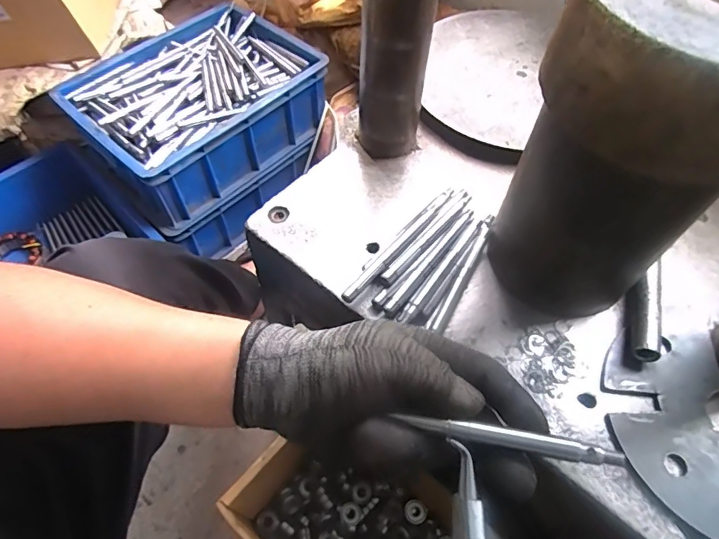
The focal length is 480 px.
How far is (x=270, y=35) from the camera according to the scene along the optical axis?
0.972m

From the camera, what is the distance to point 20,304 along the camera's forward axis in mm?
292

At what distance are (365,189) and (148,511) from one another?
1.997 feet

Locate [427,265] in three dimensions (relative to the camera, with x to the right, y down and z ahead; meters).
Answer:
(0.062, -0.004, 0.440)

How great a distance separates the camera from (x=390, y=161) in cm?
53.1

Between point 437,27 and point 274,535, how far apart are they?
28.83 inches

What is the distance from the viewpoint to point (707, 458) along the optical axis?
1.189ft

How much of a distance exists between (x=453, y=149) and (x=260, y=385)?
369 mm

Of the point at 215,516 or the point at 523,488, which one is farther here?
the point at 215,516

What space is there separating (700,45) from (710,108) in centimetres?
2.9

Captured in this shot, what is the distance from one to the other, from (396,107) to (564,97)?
0.215 meters

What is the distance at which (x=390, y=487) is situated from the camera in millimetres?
703

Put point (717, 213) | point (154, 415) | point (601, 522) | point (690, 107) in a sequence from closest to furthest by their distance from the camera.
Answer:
point (690, 107), point (154, 415), point (601, 522), point (717, 213)

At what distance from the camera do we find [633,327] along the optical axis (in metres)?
0.409

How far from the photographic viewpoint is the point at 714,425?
377mm

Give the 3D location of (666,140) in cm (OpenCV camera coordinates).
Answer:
(15.7, -6.6, 24.7)

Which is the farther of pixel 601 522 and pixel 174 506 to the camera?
pixel 174 506

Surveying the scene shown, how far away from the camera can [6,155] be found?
1.013 m

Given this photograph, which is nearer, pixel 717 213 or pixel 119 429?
pixel 119 429

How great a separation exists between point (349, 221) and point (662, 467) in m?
0.331

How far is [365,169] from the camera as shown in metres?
0.525

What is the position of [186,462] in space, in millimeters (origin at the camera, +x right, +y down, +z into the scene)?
(-280, 312, 781)

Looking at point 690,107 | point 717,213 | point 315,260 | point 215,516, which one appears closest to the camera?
point 690,107
